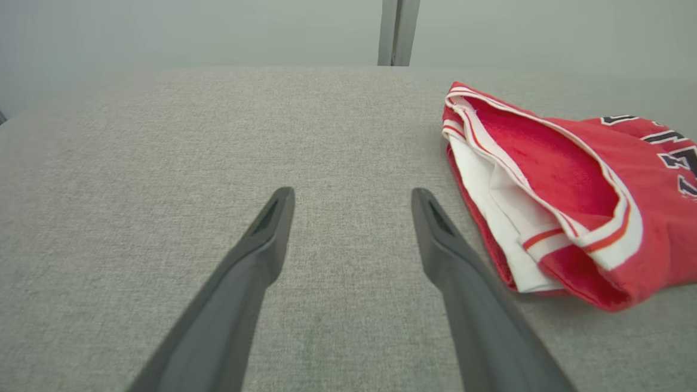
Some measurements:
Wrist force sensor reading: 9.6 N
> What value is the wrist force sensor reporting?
The wrist force sensor is reporting 9.6 N.
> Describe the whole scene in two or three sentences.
A red piece of clothing with white trim and dark-and-white lettering lies folded on the right side of a grey, fabric-like surface. Two dark gripper fingers reach in from the bottom of the view with nothing between them. A pale wall or panel with a grey vertical strip is behind the surface.
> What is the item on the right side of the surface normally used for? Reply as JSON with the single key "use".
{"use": "being worn as clothing"}
> Estimate the camera's range to the jersey near (589,214). (in mm) Digits only.
164
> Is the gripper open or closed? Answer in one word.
Open
